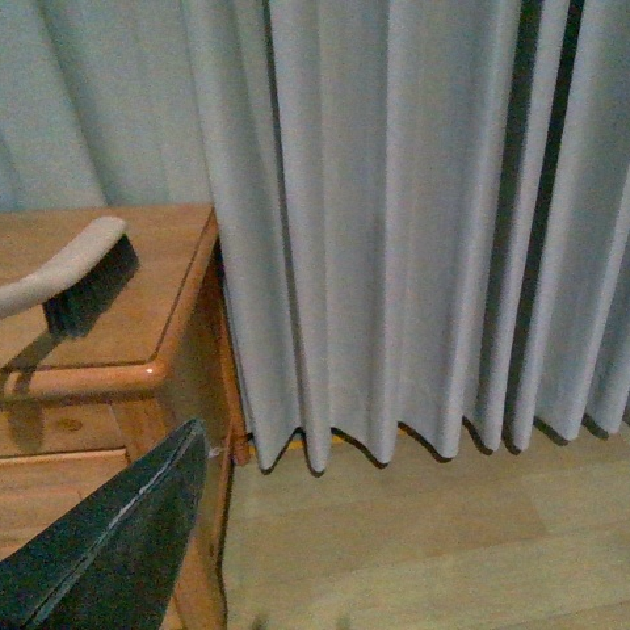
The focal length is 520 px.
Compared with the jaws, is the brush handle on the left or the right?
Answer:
left
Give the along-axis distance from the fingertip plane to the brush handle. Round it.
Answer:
11 inches
